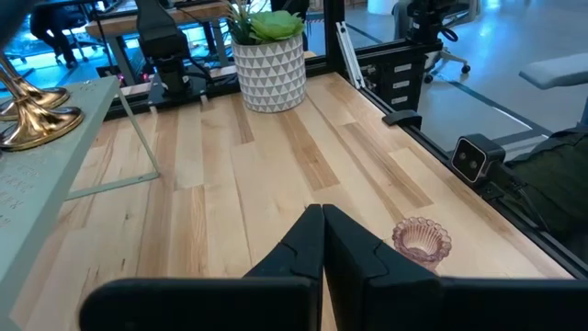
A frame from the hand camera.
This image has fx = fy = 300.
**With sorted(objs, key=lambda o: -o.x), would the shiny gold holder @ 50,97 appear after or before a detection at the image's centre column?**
after

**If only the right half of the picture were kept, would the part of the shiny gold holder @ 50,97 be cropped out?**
yes

